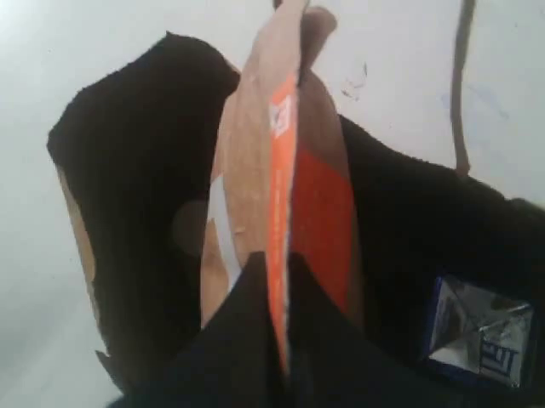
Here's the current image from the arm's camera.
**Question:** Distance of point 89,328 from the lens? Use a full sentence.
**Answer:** From the viewpoint of this photo, point 89,328 is 0.413 m away.

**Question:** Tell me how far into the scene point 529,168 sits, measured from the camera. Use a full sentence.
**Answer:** The estimated depth of point 529,168 from the camera is 0.420 m.

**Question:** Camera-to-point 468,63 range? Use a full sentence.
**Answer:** Point 468,63 sits 0.460 m from the camera.

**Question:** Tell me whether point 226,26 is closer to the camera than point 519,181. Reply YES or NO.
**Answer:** NO

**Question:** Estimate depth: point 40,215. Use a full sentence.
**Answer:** The camera is separated from point 40,215 by 0.455 m.

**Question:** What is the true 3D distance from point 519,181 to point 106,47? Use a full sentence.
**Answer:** distance from point 519,181 to point 106,47 is roughly 0.483 m

